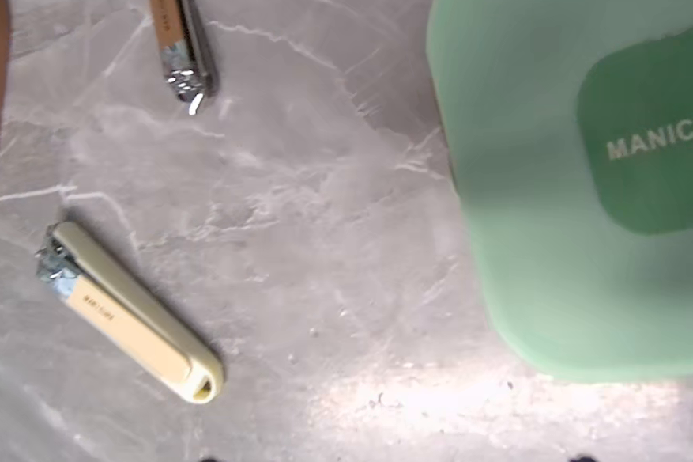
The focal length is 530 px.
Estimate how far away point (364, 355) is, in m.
0.182
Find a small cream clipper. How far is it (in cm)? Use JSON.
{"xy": [85, 274], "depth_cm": 20.0}
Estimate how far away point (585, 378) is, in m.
0.133
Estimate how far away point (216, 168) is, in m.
0.189
